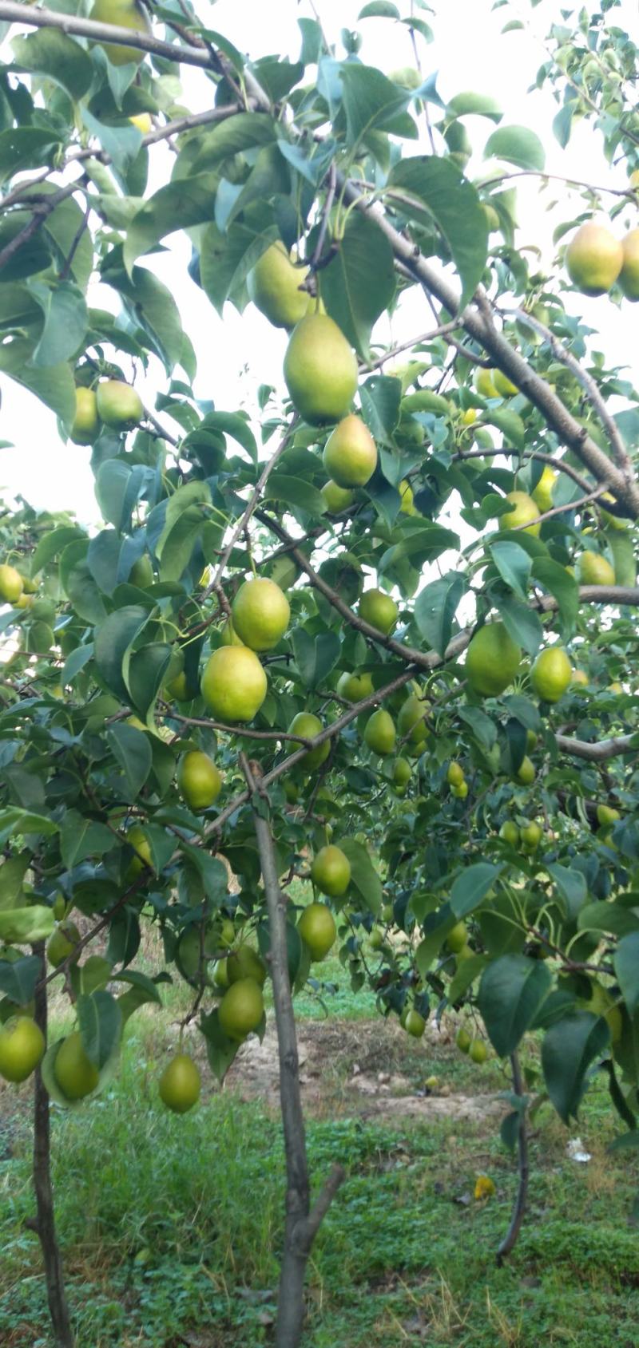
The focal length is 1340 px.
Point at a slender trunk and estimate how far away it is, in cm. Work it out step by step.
Position in the image: (522, 1169)
Endpoints: (501, 1266), (517, 1056)
Apparent span = √((517 − 501)² + (1266 − 1056)²) = 211 px
Real span ≈ 75.0 cm
Depth = focal length × real span / apparent span = 1340 × 75.0 / 211 = 476.3 cm
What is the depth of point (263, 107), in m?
1.913
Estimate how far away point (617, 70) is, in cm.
367.5
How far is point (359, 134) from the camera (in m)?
1.818
